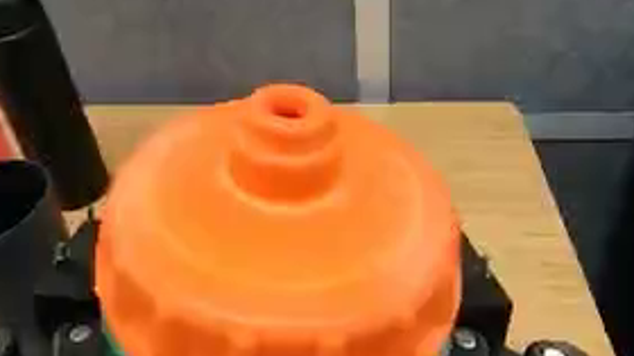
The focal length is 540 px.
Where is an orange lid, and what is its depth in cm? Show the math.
Pixel: (279, 248)
Edge pixels: (98, 253), (456, 253)
Span in the image = 456 - 98 = 358 px
True span ≈ 6.2 cm
Depth = focal length · true span / span in the image = 540 · 6.2 / 358 = 9.4 cm
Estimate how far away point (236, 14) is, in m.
0.694
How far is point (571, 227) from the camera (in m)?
0.797
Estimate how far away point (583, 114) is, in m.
0.697
